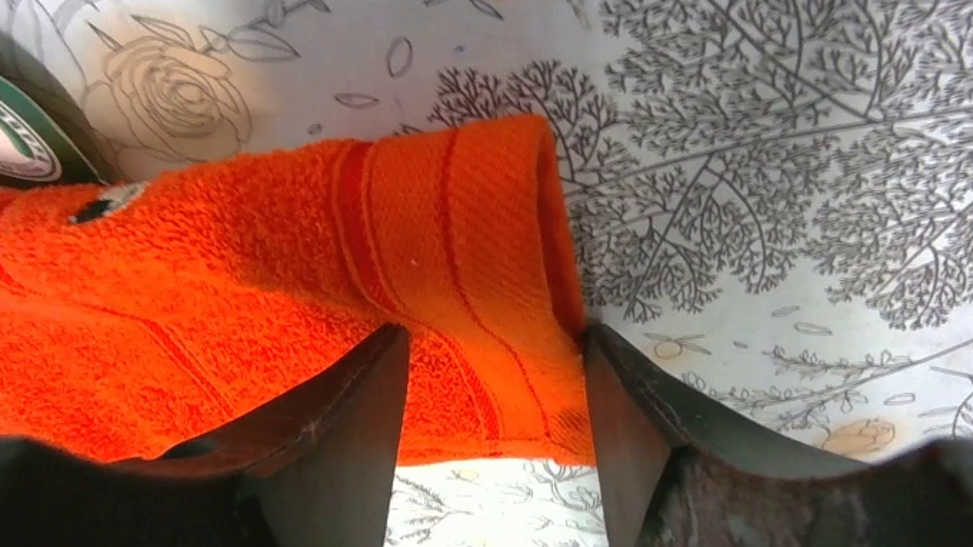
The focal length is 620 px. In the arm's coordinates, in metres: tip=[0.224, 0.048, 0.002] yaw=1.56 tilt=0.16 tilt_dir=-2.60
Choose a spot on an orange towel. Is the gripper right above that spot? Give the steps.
Orange towel: pixel (107, 332)
Going straight down, the gripper lands at: (494, 332)
Gap right in the image ≈ -0.097 m
Gap up in the image ≈ -0.002 m
Image right, in the arm's axes = (cos(yaw), sin(yaw)) = (cos(1.56), sin(1.56)) = (0.011, 1.000)
Image up, in the arm's axes = (-sin(yaw), cos(yaw)) = (-1.000, 0.011)
Move = gap right × image right + gap up × image up = -0.097 × (0.011, 1.000) + (-0.002) × (-1.000, 0.011) = (0.001, -0.097) m
Goal = tip + move = (0.224, 0.048) + (0.001, -0.097) = (0.225, -0.049) m
Distance to move = √(0.001² + (-0.097)²) = 0.097 m
Lined up (within 0.02 m)? 0.097 ≥ 0.02, so no
